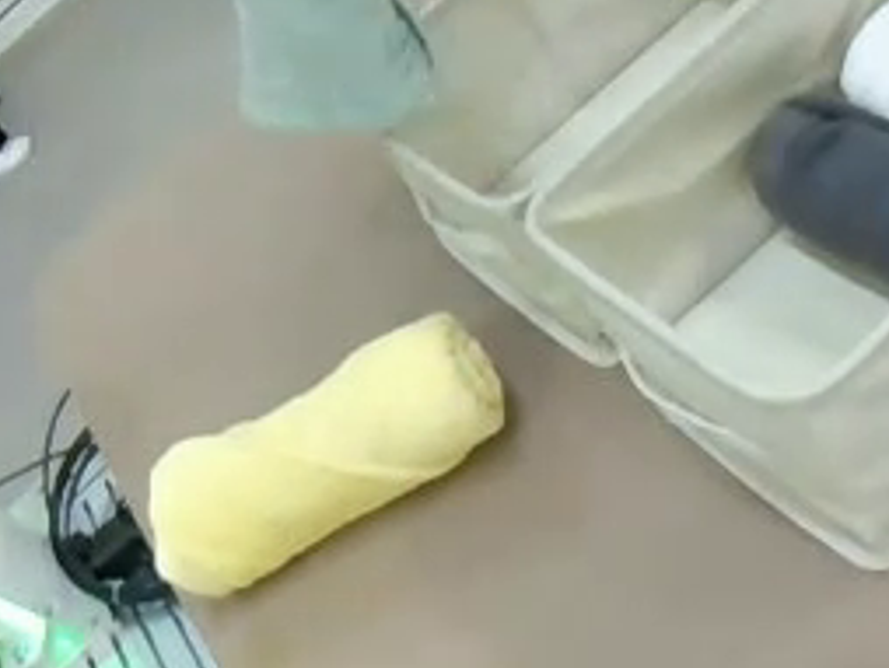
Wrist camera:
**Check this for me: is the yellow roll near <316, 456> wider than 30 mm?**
Yes

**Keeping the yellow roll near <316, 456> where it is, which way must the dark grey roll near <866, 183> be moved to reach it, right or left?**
Left

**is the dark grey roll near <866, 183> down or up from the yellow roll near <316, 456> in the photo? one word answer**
Up

